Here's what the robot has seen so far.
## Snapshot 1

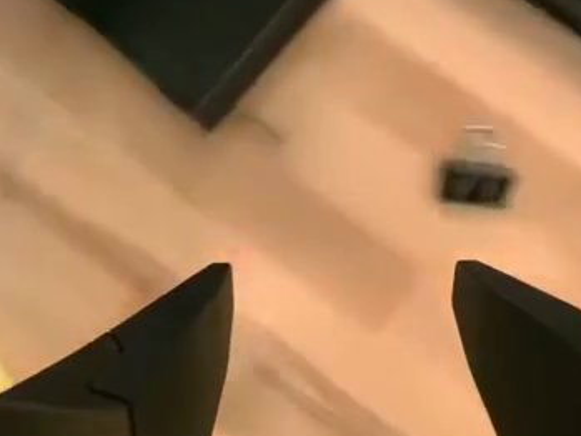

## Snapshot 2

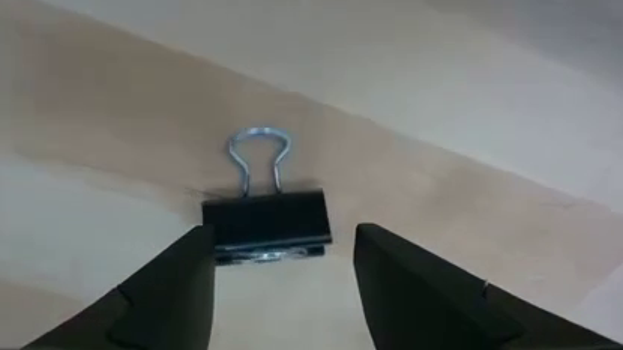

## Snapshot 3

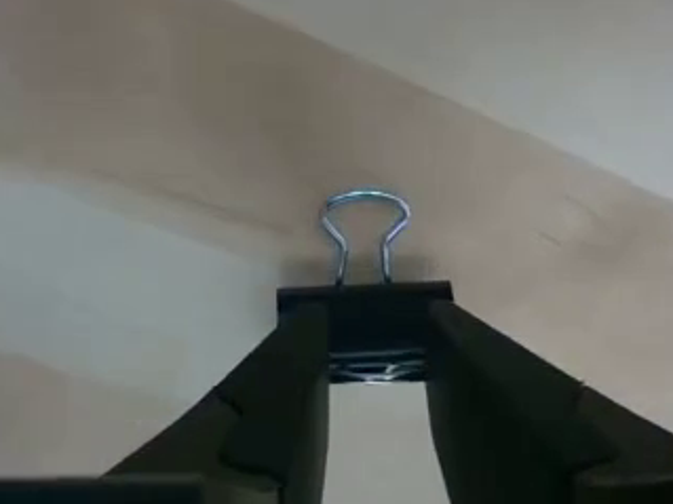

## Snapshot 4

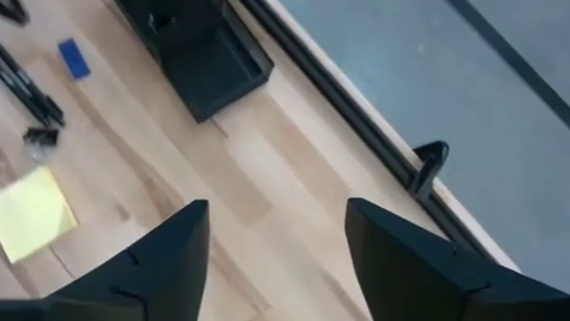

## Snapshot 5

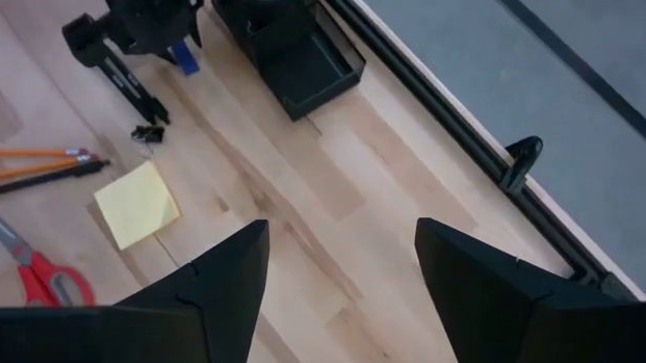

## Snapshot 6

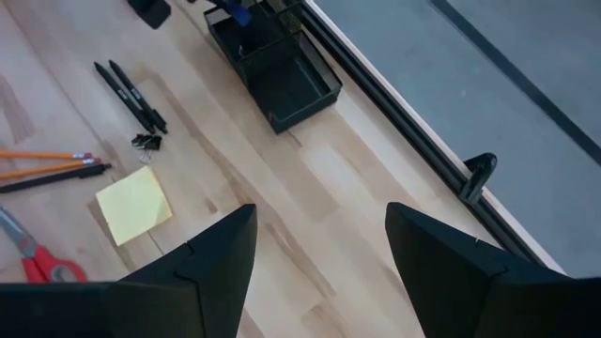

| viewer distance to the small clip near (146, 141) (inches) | 16 |
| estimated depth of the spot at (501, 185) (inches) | 51 |
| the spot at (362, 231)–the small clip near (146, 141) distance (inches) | 12 |
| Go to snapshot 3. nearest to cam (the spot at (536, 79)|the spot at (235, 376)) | spot at (235, 376) |
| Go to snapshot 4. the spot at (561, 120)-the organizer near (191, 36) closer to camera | organizer near (191, 36) |
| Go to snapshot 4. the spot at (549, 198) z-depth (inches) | 59 |
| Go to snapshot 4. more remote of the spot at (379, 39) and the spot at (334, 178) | spot at (379, 39) |
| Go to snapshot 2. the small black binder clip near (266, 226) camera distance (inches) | 5 |
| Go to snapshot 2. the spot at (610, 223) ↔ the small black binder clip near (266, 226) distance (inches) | 4 |
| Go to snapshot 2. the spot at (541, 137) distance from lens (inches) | 5 |
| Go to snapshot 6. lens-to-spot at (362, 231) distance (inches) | 16 |
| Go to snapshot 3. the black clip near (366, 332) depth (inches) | 5 |
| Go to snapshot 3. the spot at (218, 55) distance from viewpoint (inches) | 4 |
